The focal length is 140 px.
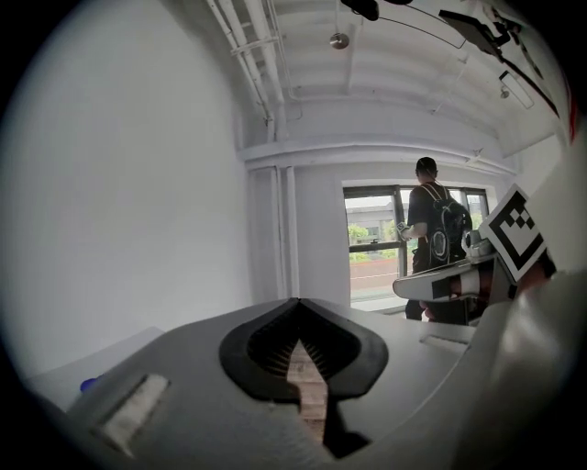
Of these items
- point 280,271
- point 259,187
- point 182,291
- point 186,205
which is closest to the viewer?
point 182,291

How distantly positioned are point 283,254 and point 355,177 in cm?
126.9

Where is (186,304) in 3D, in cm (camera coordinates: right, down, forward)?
(-59.2, 39.9, 58.6)

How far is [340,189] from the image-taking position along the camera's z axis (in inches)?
61.94

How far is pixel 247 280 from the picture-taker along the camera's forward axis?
1.31 metres

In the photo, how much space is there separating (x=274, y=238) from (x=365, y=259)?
4.032 feet

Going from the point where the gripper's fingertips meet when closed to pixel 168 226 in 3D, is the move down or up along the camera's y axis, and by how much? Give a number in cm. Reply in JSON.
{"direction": "up", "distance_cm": 7.8}

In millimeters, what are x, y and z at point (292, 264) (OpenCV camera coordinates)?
(-35, 360, 1451)

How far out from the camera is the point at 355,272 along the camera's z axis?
1.73 metres

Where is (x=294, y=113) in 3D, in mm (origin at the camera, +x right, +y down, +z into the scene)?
(-7, -1580, 1520)

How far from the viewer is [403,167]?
1.53 meters

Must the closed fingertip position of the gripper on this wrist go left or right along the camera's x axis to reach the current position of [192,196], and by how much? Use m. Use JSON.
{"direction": "left", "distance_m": 0.633}

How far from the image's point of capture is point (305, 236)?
61.53 inches

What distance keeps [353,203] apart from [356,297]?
4.298 ft

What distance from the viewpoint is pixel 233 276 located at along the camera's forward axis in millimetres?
1089

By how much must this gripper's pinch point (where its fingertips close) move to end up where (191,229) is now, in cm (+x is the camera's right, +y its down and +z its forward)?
(-61.8, -6.6, 58.9)

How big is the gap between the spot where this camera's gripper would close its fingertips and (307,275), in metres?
1.51

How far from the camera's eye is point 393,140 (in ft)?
3.48

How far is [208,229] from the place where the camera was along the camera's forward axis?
0.85m

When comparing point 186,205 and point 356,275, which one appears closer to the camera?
point 186,205

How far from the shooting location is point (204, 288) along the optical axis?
74.1 centimetres

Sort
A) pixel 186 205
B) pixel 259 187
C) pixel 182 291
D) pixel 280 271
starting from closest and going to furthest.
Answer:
pixel 182 291
pixel 186 205
pixel 280 271
pixel 259 187

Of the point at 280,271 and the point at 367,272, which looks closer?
the point at 280,271

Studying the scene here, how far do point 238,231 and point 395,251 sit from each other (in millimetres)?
2023

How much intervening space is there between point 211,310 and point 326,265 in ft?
3.98

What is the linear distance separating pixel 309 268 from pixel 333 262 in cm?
28.5
